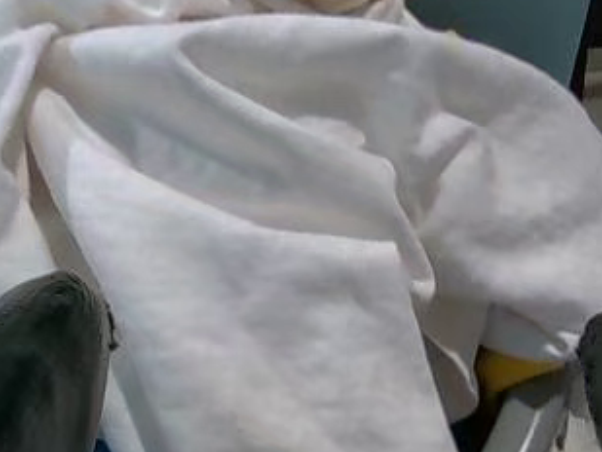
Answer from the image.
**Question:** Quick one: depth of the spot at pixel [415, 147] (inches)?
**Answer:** The camera is 6.9 inches from the spot at pixel [415, 147].

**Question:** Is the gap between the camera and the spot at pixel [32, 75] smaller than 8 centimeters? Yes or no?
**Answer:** no

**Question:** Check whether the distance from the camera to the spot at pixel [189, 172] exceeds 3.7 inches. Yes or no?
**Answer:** yes

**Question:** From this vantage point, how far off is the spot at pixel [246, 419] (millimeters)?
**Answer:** 138 millimeters from the camera.

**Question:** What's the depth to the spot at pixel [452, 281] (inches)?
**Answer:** 6.9 inches.

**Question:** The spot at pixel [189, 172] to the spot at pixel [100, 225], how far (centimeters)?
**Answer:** Best guess: 2.0 centimeters.

